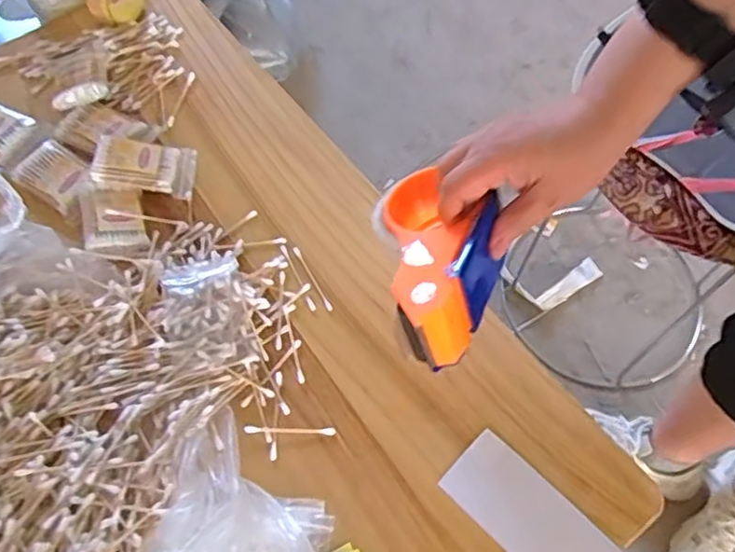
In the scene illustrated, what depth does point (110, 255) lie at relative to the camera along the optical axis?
1.881ft

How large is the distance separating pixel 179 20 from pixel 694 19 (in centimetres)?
56.4

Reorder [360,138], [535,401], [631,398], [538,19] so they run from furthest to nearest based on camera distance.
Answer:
1. [538,19]
2. [360,138]
3. [631,398]
4. [535,401]

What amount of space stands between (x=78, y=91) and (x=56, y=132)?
4.7cm

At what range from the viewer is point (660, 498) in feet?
1.632

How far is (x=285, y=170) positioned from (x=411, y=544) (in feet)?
1.238

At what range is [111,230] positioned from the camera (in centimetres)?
58.0

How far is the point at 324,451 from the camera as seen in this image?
1.688ft

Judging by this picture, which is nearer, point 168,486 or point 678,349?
point 168,486

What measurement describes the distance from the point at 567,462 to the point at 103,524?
1.156 feet

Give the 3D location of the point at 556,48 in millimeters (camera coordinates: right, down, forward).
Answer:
(415, -498, 1417)

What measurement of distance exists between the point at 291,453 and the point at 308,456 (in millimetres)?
14

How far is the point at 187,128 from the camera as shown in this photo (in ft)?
2.197

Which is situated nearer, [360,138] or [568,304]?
[568,304]

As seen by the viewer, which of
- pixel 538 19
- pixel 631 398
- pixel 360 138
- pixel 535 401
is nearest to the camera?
pixel 535 401

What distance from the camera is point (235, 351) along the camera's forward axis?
1.768 ft

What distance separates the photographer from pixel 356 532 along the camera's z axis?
48.8cm

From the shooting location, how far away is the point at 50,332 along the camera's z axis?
0.537 m

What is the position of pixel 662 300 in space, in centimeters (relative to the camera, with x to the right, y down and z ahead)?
(52.9, 4.4, 115.6)

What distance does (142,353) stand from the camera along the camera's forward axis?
529 mm

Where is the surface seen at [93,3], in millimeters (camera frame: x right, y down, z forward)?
(-307, -305, 721)

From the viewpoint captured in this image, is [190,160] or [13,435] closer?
[13,435]

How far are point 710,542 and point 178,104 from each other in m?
0.904
